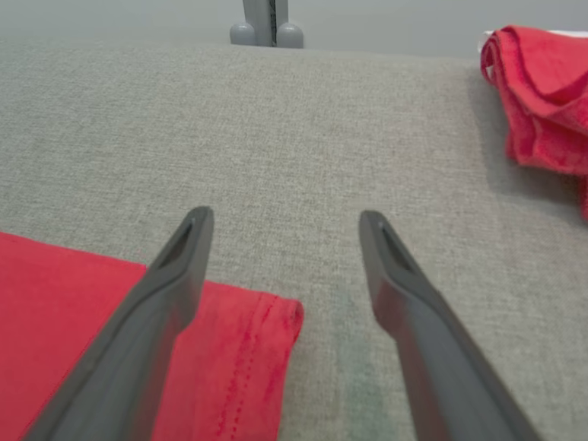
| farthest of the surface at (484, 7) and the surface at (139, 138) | The surface at (484, 7). |
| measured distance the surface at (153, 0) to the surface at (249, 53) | 38.1 centimetres. |
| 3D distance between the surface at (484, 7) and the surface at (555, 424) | 51.3 centimetres. |
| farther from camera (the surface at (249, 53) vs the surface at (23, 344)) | The surface at (249, 53). |
